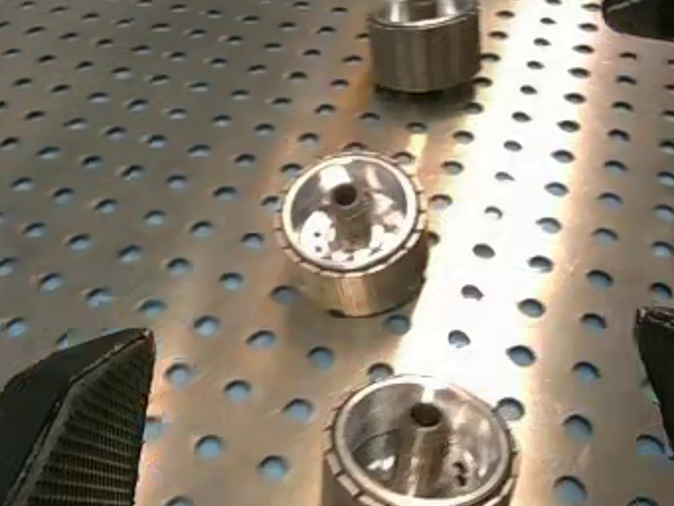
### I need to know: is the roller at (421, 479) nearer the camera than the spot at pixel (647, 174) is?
Yes.

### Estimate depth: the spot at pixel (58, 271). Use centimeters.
19.9 centimeters.

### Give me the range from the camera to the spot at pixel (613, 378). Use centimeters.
18.2 centimeters.

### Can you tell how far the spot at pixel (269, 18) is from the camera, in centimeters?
28.0 centimeters.

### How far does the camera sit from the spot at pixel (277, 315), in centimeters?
19.1 centimeters.

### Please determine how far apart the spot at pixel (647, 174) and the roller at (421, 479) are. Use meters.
0.128 meters.

